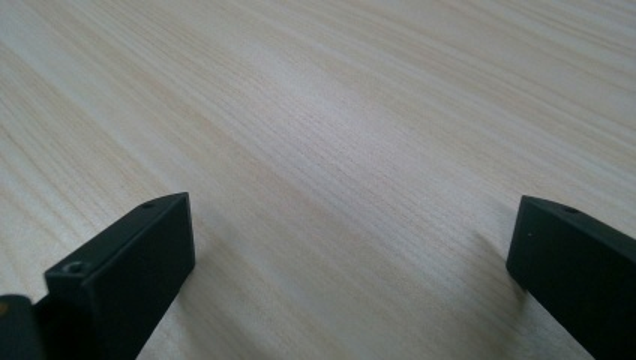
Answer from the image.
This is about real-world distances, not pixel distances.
- Measure the straight-line distance from the spot at pixel 267,332 to the spot at pixel 41,243.
- They're about 7.6 centimeters apart.
- The spot at pixel 551,149 — depth?
- Maybe 11.4 centimeters.
- Find the distance between the spot at pixel 267,332 and the camera.
- Depth: 8.9 centimeters.
- What's farther from the viewpoint: the spot at pixel 291,20 or the spot at pixel 152,126?
- The spot at pixel 291,20 sits farther back.
- Which of the spot at pixel 41,243 and the spot at pixel 591,120 is at the front, depth-wise?
- It's the spot at pixel 41,243.
- How far is the spot at pixel 152,126 to the spot at pixel 551,149?
- Just about 14.4 centimeters.
- what depth is the spot at pixel 453,53 at
- 13.6 centimeters, roughly.
- Length of the straight line joining the spot at pixel 591,120 and the spot at pixel 453,53?
- Close to 5.7 centimeters.
